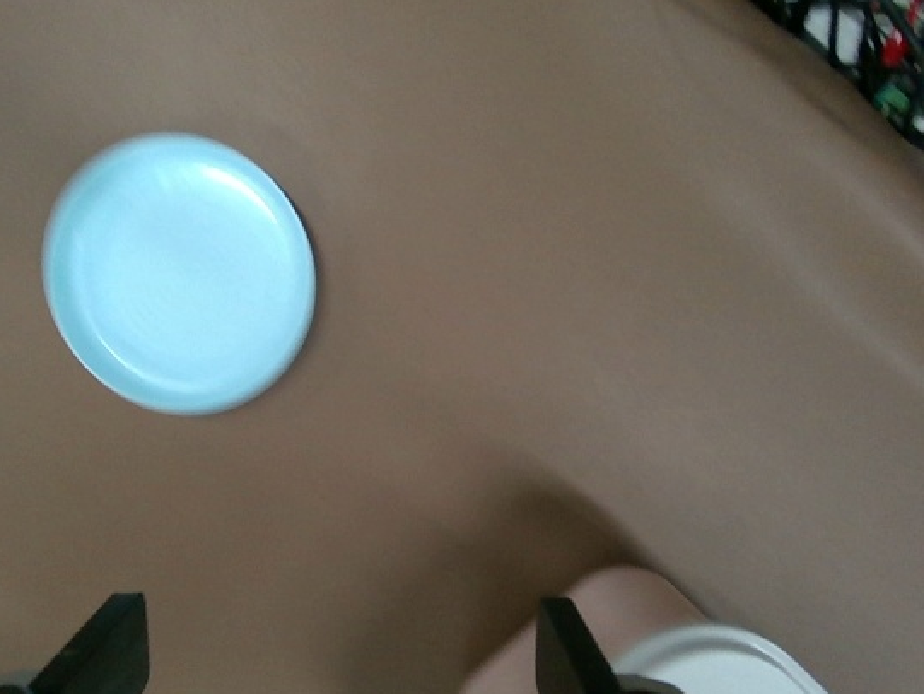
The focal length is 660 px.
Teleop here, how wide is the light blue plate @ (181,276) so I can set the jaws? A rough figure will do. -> 7 in.
